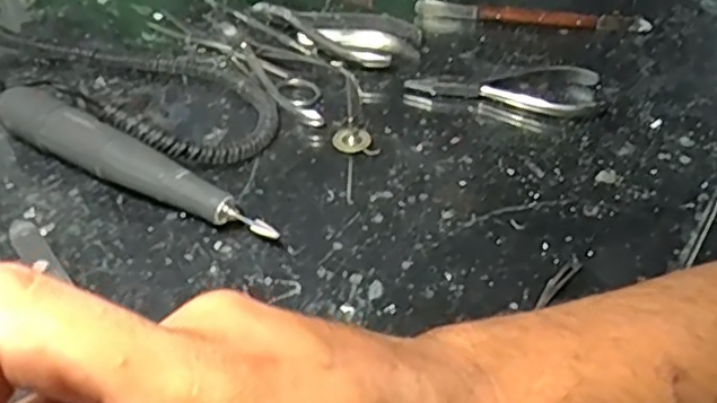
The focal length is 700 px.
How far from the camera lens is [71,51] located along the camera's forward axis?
0.46m

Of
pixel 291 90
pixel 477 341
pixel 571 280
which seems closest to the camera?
pixel 477 341

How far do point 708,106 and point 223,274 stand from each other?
322 millimetres

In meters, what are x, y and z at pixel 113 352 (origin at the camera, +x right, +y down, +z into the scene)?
(-0.047, 0.029, 0.142)

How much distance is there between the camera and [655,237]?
354 millimetres

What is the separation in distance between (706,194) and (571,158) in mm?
77

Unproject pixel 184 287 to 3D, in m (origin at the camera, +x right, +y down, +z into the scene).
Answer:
(-0.079, 0.039, 0.333)

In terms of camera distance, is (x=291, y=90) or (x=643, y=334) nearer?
(x=643, y=334)

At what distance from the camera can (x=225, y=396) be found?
0.15 meters

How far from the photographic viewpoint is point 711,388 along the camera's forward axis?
218 mm

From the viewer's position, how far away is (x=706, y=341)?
22.4 centimetres

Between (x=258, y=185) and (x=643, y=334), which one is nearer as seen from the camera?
(x=643, y=334)

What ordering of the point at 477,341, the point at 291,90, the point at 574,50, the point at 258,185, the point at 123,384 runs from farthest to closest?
the point at 574,50
the point at 291,90
the point at 258,185
the point at 477,341
the point at 123,384

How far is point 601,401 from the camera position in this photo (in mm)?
205

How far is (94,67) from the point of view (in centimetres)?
45.5

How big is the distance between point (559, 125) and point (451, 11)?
14.4cm

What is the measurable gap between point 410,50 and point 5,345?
38.8cm

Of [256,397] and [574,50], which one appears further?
[574,50]

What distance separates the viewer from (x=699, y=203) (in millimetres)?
373

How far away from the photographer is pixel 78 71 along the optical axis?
1.495 ft

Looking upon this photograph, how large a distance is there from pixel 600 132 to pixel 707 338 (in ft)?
0.70

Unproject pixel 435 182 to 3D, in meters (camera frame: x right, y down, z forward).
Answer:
(0.043, -0.011, 0.384)
